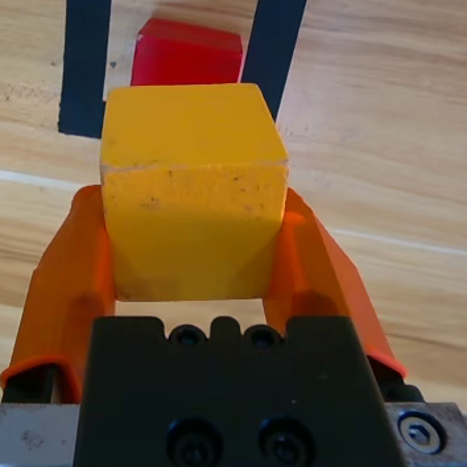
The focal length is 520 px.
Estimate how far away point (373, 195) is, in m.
0.252
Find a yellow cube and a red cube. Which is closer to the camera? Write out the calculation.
Yellow cube: at (191, 189), depth ~ 11.0 cm
Red cube: at (186, 54), depth ~ 19.0 cm
Compare the depths: 11.0 < 19.0
Answer: yellow cube
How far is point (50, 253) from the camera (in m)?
0.112
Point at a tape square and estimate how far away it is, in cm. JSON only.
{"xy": [85, 19], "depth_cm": 22.9}
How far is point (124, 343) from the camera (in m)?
0.076
